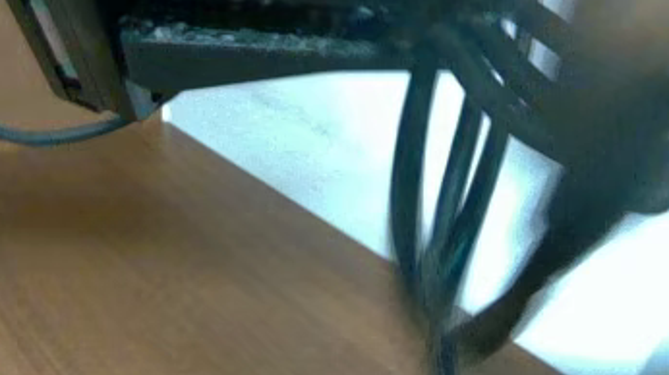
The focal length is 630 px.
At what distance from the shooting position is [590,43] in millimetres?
111

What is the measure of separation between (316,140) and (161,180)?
0.248 m

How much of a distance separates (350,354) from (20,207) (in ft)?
1.586

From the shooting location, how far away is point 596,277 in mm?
592

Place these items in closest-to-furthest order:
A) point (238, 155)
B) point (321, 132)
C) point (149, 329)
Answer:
point (149, 329)
point (321, 132)
point (238, 155)

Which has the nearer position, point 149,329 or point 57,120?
point 149,329

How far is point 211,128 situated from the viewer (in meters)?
1.024

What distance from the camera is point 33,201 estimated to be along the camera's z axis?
0.821 metres

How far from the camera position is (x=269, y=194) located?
0.915 meters

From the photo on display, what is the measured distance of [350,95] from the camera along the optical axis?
779 mm

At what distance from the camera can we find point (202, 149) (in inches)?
40.44

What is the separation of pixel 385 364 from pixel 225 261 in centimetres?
24.0

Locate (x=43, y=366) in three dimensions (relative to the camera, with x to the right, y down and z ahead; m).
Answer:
(-0.269, 0.165, 0.561)

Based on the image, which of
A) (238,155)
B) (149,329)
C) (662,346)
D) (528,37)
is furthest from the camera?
(238,155)

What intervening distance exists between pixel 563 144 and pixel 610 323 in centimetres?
54.2

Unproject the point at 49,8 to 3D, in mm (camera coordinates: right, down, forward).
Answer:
(-58, -36, 131)

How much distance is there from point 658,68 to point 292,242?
0.716 metres

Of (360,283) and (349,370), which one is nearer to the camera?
(349,370)

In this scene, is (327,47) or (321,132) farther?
(321,132)

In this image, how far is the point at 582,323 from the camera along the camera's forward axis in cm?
61.1

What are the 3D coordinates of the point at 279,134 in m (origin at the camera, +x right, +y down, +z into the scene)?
(-0.078, -0.073, 0.896)

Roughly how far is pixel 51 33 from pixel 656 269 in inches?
21.47

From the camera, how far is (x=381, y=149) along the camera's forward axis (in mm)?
760
